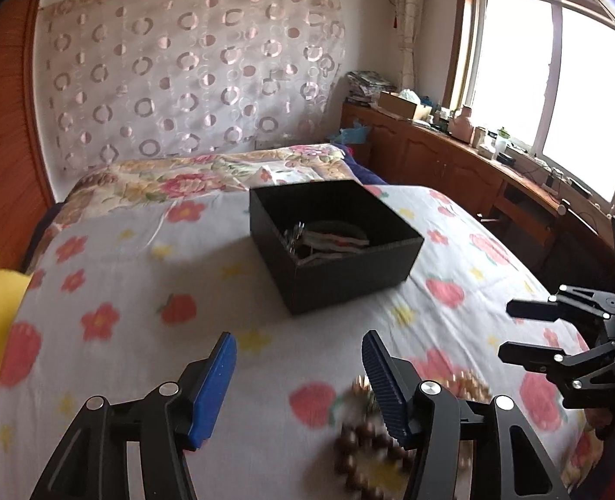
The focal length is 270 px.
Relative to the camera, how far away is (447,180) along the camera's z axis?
4.399 ft

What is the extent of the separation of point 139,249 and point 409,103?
5.890ft

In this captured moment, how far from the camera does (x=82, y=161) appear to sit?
1371mm

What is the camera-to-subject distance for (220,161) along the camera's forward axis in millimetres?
1189

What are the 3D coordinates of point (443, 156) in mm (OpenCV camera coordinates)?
(781, -547, 1324)

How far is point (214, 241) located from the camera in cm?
27.8

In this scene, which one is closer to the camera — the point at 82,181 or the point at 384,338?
the point at 384,338

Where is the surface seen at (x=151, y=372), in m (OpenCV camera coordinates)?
(-0.112, 0.086, 0.152)

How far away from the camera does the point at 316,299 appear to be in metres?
0.206

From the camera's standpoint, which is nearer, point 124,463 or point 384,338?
point 124,463

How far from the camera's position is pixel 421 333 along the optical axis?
210mm

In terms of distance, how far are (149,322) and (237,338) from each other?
7.7 cm

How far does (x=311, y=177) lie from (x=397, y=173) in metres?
0.865

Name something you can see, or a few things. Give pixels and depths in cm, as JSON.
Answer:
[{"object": "black box", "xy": [335, 243], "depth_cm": 25.2}]

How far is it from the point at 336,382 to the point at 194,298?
5.36 inches

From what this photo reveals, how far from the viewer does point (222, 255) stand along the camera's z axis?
260 mm

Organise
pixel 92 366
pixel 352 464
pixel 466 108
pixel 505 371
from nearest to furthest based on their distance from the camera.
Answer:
pixel 352 464, pixel 92 366, pixel 505 371, pixel 466 108

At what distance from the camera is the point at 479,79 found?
53.31 inches
